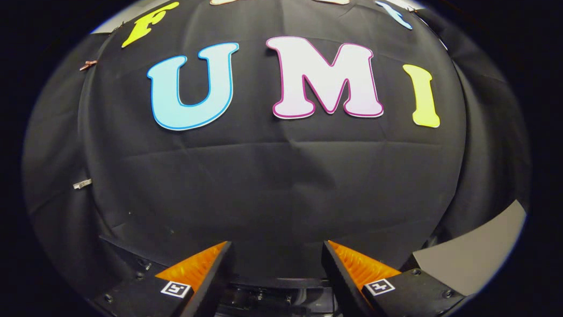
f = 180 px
- point (299, 208) distance from lens: 53 cm
- point (336, 127) camera distance: 48 cm
- point-to-point distance point (425, 215)–point (336, 127): 59 cm
- farther from lens, point (343, 81) or point (425, 215): point (425, 215)
